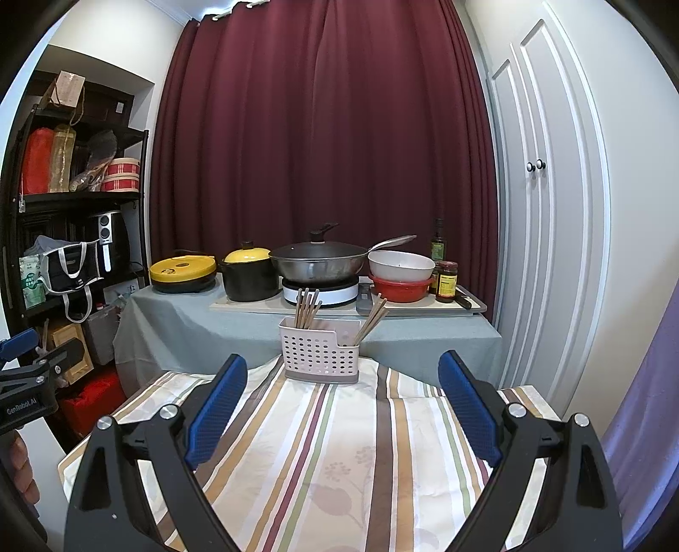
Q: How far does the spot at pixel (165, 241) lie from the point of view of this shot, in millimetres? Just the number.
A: 1160
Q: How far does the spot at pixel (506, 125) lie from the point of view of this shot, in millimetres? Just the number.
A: 811
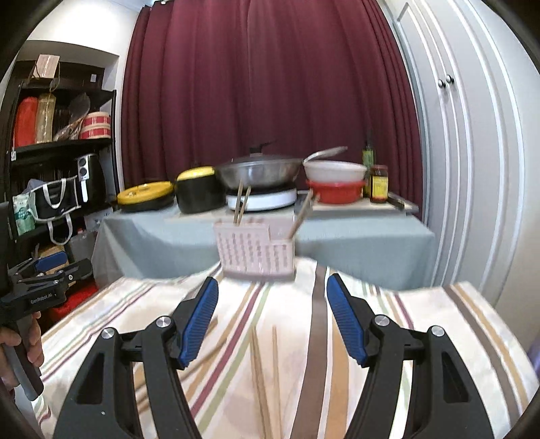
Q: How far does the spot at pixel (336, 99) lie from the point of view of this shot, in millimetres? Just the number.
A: 865
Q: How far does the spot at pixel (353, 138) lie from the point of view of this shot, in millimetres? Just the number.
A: 932
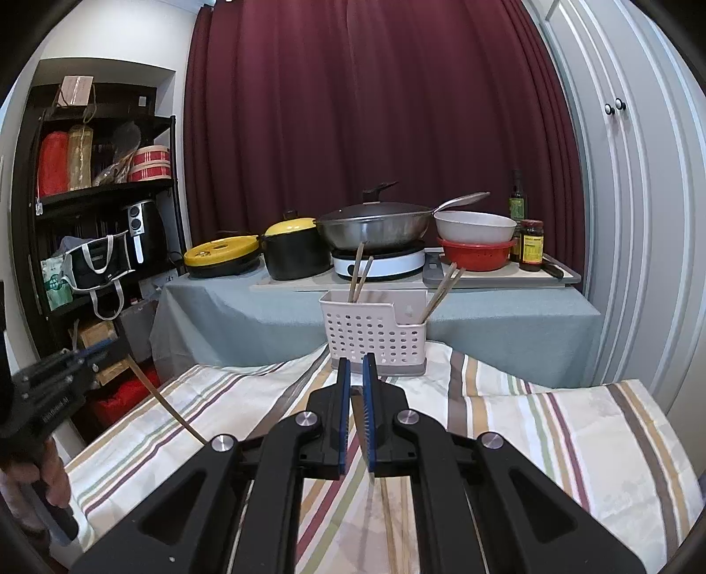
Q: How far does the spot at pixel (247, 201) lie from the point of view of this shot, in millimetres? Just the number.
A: 1169
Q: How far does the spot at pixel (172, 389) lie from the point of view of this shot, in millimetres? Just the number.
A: 473
